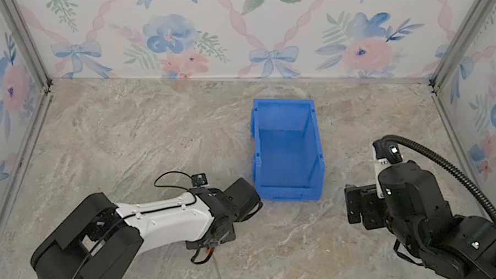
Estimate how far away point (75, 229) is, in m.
0.498
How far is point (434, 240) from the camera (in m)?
0.534
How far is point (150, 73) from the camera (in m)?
1.241
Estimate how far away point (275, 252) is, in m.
0.904
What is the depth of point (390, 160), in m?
0.621
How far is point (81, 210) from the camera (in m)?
0.508
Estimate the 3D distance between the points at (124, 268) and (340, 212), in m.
0.625
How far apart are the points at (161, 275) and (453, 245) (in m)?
0.578
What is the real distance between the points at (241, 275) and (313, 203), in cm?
24.4
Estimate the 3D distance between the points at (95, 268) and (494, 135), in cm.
100.0
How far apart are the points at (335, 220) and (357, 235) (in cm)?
5.7
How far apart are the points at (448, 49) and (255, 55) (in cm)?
54.5
